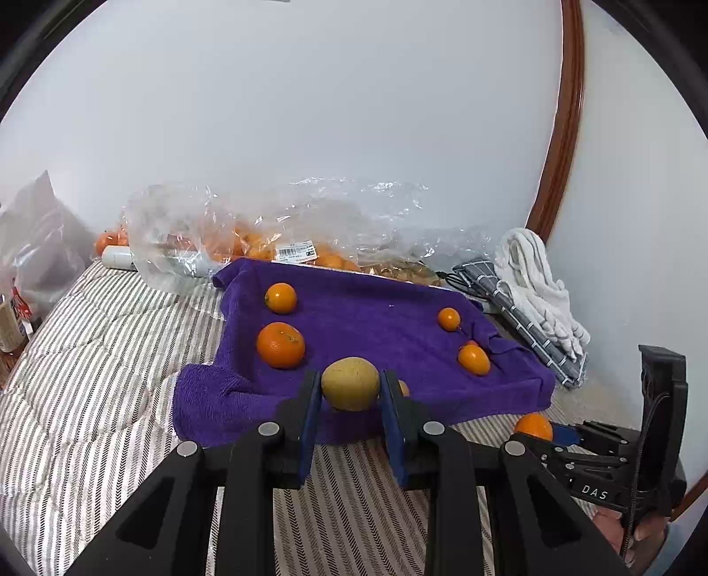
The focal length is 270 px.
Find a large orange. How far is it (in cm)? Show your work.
Position in the image: (278, 343)
Edges: (256, 345), (305, 345)
Span in pixels = 305 - 256 = 49 px
Physical span: about 4.0 cm
Distance = focal length * physical span / span in pixels = 270 * 4.0 / 49 = 22.0 cm
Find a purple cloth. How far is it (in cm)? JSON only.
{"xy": [382, 321], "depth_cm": 33.9}
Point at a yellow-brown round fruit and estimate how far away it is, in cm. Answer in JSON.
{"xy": [350, 380], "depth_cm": 10.9}
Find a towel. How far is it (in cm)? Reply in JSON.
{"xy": [522, 269], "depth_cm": 43.3}
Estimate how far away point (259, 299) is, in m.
0.279
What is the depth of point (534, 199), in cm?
60.0
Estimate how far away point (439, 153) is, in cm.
46.3
